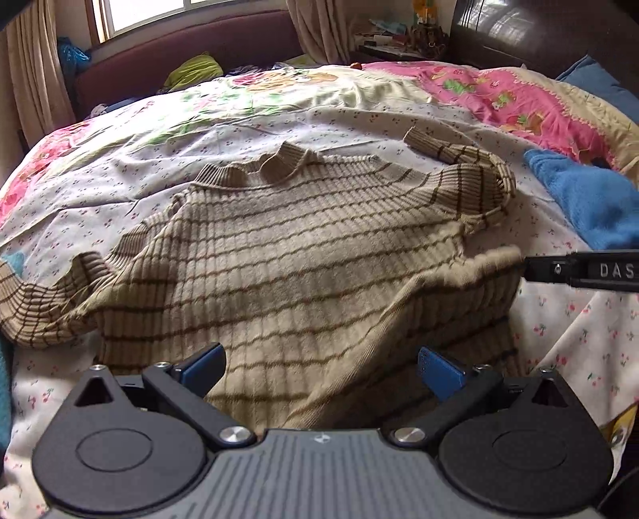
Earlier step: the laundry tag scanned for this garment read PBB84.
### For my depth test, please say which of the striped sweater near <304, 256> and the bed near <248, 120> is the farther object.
The bed, I'd say.

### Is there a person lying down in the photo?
No, there is no person in view.

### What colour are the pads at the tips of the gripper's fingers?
Blue

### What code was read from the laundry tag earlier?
PBB84

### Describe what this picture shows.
A gripper is positioned in front of a knitted top with horizontal lines, spread out on a floral-patterned sheet in a room with a window and curtains.

